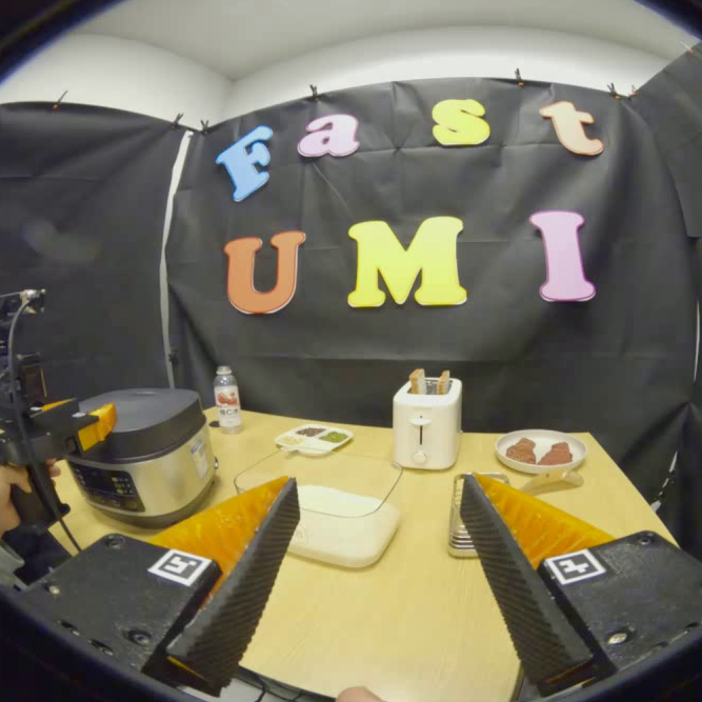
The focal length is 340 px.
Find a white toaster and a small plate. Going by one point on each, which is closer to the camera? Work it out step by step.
White toaster: at (426, 413), depth ~ 62.8 cm
Small plate: at (543, 436), depth ~ 71.6 cm
Compare the depths: 62.8 < 71.6
Closer to the camera: white toaster
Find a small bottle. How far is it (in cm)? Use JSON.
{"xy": [225, 383], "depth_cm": 82.6}
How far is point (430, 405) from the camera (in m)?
0.626
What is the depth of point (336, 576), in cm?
32.5
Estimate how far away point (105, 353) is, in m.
0.968
